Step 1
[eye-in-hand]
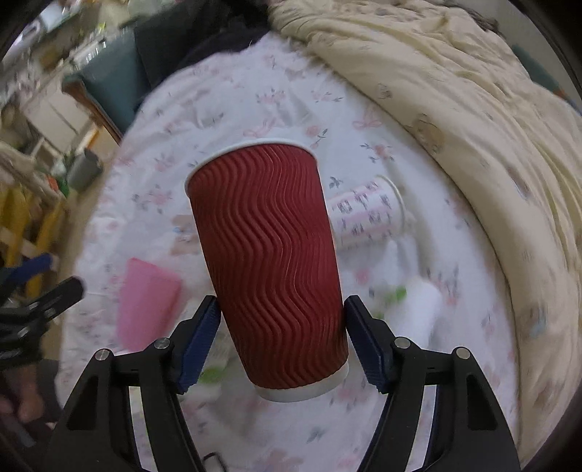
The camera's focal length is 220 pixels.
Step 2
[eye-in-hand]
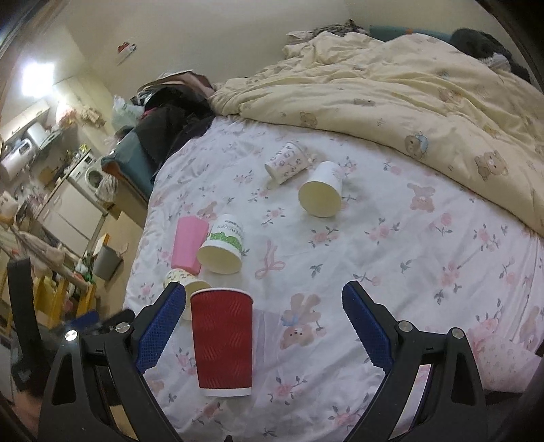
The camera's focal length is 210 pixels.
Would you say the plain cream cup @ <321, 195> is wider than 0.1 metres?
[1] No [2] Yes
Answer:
[1] No
